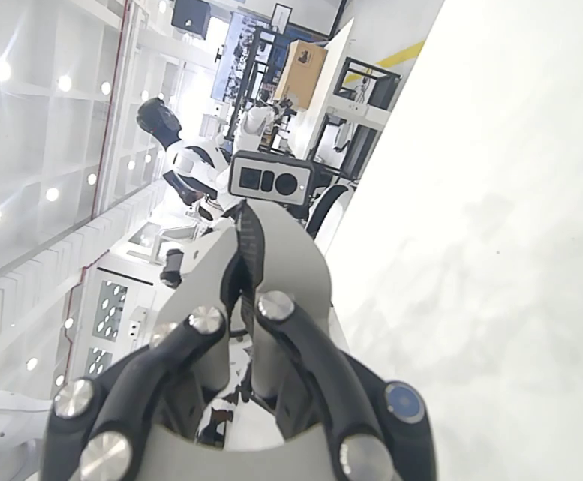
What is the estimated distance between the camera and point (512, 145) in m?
0.270

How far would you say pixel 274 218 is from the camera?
0.379ft

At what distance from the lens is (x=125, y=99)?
4819 mm

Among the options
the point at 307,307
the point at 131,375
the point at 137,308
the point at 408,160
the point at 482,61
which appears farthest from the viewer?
the point at 137,308

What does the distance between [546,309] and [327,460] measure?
0.209 m

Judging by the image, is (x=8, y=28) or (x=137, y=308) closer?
(x=8, y=28)

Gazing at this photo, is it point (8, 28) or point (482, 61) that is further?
point (8, 28)

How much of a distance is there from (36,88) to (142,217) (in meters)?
2.559

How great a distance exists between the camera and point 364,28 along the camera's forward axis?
365.7 centimetres

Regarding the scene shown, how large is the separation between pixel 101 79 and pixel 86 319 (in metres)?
3.767

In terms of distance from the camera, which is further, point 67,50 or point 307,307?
point 67,50

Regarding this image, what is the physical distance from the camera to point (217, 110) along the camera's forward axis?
15.788 ft

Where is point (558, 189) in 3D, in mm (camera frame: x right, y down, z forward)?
(167, -33, 224)

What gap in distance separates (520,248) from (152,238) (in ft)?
19.194

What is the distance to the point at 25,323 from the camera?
4.207 meters

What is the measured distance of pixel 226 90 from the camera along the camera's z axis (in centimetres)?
460.4

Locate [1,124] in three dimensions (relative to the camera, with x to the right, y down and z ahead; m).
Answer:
(-3.140, -1.249, 3.283)

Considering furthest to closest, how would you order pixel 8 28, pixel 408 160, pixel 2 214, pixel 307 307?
1. pixel 2 214
2. pixel 8 28
3. pixel 408 160
4. pixel 307 307

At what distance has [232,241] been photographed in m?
0.120

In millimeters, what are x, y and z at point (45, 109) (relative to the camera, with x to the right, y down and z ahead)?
(-3030, -1606, 3767)

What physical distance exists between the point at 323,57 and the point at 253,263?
1939mm

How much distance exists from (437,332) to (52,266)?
5.381m

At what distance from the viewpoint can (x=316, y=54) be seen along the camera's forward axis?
5.750ft
